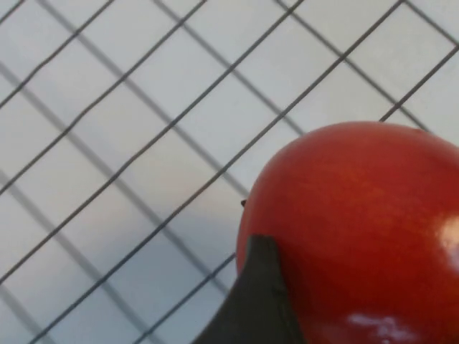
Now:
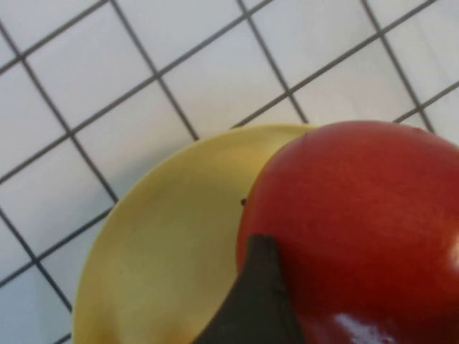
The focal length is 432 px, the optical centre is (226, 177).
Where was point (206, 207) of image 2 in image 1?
out of view
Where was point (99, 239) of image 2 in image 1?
out of view
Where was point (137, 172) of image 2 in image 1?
out of view
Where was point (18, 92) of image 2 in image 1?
out of view
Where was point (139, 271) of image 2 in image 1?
out of view
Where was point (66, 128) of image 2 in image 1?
out of view
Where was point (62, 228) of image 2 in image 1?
out of view
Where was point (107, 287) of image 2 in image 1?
out of view
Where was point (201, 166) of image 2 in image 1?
out of view
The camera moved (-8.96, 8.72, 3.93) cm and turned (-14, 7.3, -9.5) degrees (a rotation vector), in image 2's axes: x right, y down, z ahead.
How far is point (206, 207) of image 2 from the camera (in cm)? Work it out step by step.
Match in image 1: out of view, so can't triangulate
Depth ≈ 21.1 cm
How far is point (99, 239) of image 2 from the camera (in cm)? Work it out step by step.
Match in image 1: out of view, so can't triangulate
Depth ≈ 19.8 cm
